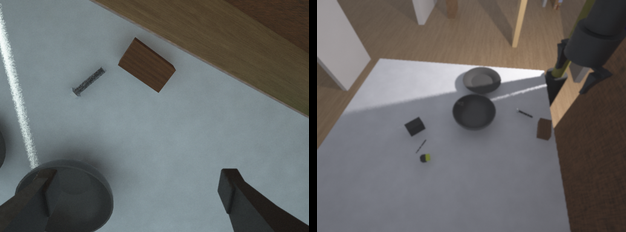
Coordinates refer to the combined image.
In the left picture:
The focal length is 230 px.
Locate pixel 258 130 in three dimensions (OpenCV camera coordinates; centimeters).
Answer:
(17.6, 2.5, 39.2)

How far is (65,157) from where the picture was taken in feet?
1.289

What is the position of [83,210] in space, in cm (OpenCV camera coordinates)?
(-13.0, 17.2, 42.2)

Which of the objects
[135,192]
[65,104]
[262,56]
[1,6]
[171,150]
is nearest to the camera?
[1,6]

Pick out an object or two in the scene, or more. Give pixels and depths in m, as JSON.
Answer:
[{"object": "bolt", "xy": [86, 83], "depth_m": 0.329}, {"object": "bowl", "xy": [76, 196], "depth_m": 0.424}, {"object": "block", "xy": [147, 65], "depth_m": 0.304}]

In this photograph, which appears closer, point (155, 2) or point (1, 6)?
point (1, 6)

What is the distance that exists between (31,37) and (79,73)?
0.247 ft

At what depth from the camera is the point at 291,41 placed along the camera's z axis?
44.77 inches

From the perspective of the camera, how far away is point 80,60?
0.326m

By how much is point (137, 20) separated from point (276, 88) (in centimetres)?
81.5

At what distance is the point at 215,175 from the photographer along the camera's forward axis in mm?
428

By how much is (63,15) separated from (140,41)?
10.5 cm

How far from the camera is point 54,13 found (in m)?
0.299

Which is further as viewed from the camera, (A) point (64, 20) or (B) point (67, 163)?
(B) point (67, 163)

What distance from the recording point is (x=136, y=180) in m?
0.422

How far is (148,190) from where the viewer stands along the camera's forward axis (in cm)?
43.4

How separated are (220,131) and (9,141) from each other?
34.6 centimetres

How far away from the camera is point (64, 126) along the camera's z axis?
36.8 centimetres
